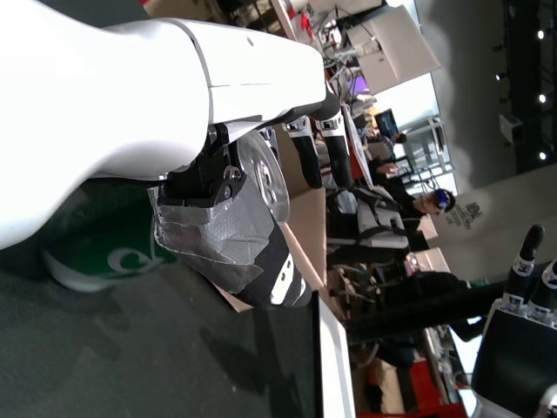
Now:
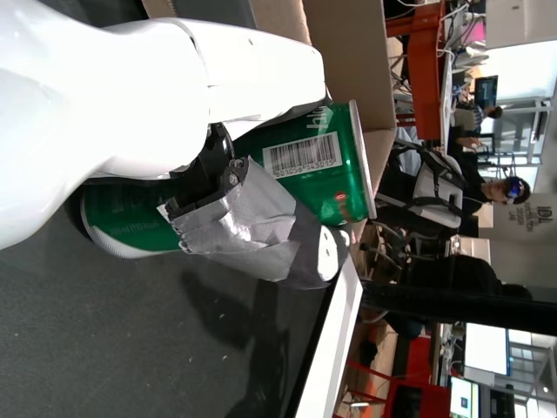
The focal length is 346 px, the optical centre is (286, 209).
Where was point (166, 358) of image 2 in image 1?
out of view
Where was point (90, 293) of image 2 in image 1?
[128, 395]
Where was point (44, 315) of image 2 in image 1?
out of view
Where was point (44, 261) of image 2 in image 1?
[90, 378]
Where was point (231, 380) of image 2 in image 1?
out of view
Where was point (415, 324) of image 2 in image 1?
[406, 350]
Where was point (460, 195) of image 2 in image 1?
[399, 217]
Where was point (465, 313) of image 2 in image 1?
[435, 316]
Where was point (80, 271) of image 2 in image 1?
[117, 378]
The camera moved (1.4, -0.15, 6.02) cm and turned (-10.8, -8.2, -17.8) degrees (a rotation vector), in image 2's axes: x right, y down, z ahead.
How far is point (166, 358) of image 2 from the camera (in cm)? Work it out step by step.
Same point in image 1: out of view, so can't triangulate
Depth: about 23.1 cm
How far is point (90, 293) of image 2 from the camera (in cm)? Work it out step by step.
Same point in image 1: (128, 395)
Lens distortion: small
Corrected for the turn = (128, 395) rotated by (10.8, 8.2, 17.8) degrees = (159, 269)
Shift in x = 159 - 90 = 69 px
Pixels from centre = 159 - 286 = -127 px
Depth = (focal length * move right - pixels from centre * move ahead) / shift = (346 * 1.4 - (-127) * 6.02) / 69 = (484.4 - (-764.54)) / 69 = 1248.94 / 69 = 18.1 cm
